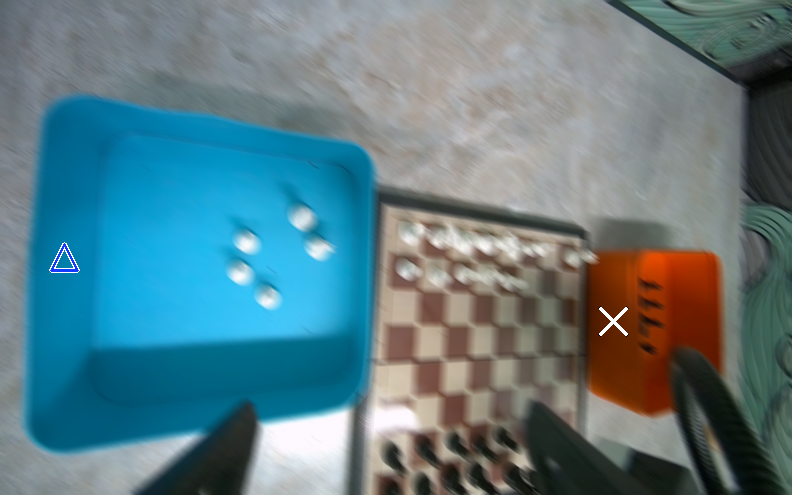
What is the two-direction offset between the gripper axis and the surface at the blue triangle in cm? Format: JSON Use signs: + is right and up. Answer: {"right_cm": -18.9, "up_cm": 1.4}
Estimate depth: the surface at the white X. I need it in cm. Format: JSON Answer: {"estimate_cm": 33.9}
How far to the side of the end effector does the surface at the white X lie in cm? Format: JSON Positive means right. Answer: {"right_cm": 27.5}
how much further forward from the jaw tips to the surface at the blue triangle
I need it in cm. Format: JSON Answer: {"estimate_cm": 8.6}
